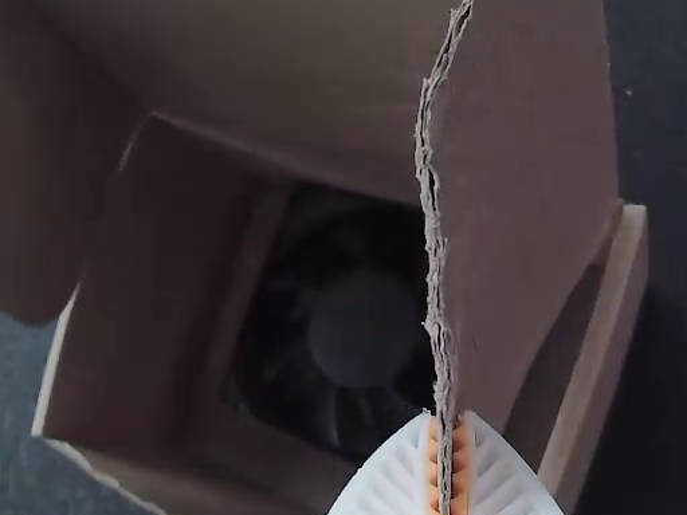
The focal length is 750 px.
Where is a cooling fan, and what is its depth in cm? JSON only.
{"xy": [337, 341], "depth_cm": 26.3}
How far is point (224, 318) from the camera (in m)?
0.305
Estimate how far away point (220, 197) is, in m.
0.287
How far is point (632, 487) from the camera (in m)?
0.248
